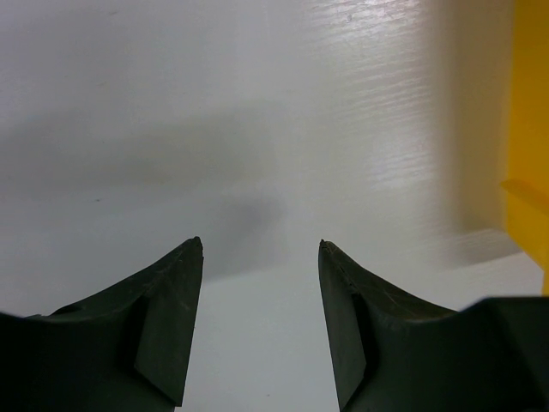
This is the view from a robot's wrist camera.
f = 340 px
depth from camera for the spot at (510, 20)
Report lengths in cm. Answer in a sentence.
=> Along the camera's viewing axis, the spot at (510, 20) is 15 centimetres out.
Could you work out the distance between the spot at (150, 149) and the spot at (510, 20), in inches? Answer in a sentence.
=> The 3D distance between the spot at (150, 149) and the spot at (510, 20) comes to 7 inches.
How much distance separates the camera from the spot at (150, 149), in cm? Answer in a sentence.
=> The spot at (150, 149) has a depth from the camera of 17 centimetres.
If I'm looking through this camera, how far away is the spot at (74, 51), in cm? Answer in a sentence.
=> In camera coordinates, the spot at (74, 51) has a depth of 15 centimetres.
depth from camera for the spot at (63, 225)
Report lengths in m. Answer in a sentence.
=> From where the picture was taken, the spot at (63, 225) is about 0.19 metres away.
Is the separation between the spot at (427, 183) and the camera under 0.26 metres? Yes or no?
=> yes
